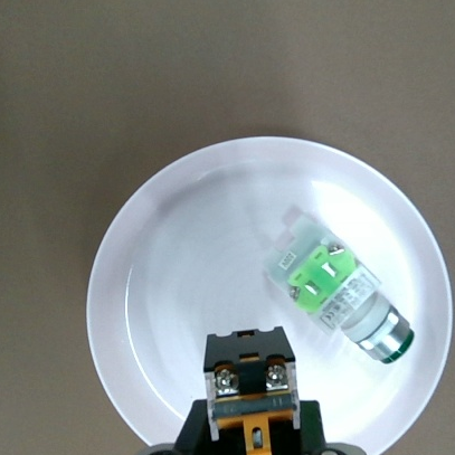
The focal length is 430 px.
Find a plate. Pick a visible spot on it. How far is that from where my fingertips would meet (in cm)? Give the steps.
Where the fingertips would meet: at (255, 423), depth ≈ 16.4 cm
Plate: at (178, 277), depth ≈ 22.8 cm
Forward = object depth − fingertip depth = 22.8 − 16.4 = 6.4 cm
Right of the fingertips ≈ -4.5 cm
Down from the fingertips ≈ -5.3 cm
Distance = √(forward² + right² + down²) = √(6.4² + (-4.5)² + (-5.3)²) = 9.4 cm
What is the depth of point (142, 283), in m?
0.227
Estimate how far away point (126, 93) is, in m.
0.217
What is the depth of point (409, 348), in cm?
23.1
